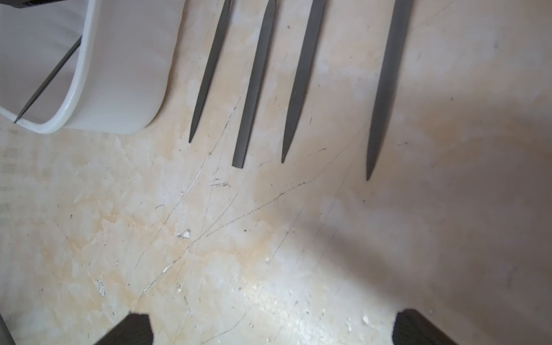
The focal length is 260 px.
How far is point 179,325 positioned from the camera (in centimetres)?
18.1

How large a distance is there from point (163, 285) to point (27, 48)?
23.5 centimetres

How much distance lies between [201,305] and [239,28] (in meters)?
0.174

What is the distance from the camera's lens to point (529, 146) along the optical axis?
4.10 inches

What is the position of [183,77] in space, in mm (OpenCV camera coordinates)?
(-70, -66, 199)

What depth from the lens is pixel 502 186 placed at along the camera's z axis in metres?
0.107

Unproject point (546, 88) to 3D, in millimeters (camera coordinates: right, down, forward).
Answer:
(102, -30, 104)

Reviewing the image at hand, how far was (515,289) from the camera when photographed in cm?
10.2

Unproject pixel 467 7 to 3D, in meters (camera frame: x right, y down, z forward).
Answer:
(0.082, -0.066, 0.118)

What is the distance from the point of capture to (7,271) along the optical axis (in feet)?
1.094

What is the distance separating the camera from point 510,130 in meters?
0.107

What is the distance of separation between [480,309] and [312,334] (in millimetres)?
75

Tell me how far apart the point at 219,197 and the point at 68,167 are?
0.209m

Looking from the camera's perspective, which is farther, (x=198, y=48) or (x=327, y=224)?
(x=198, y=48)

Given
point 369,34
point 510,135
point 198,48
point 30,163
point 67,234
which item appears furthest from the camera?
point 30,163

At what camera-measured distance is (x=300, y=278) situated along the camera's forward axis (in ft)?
0.466

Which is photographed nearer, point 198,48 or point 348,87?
point 348,87

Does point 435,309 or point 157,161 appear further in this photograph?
point 157,161

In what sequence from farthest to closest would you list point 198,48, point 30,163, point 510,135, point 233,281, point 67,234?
point 30,163
point 67,234
point 198,48
point 233,281
point 510,135

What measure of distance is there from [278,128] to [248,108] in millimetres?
25

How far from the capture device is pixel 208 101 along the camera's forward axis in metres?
0.185

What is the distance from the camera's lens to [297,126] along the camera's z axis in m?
0.151

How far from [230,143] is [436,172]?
4.53 inches
